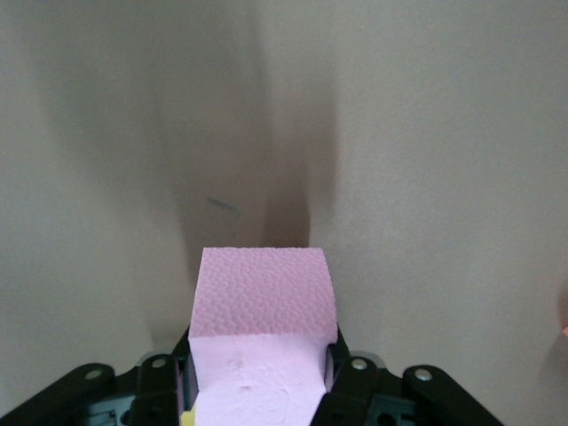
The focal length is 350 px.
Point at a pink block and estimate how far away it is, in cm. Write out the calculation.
Pixel: (263, 328)
Edges: (189, 336), (336, 336)
Apparent span = 336 - 189 = 147 px
True span ≈ 5.4 cm
Depth = focal length × true span / apparent span = 350 × 5.4 / 147 = 12.9 cm
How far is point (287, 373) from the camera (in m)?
0.133
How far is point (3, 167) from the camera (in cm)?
18.5
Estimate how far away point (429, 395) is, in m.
0.098
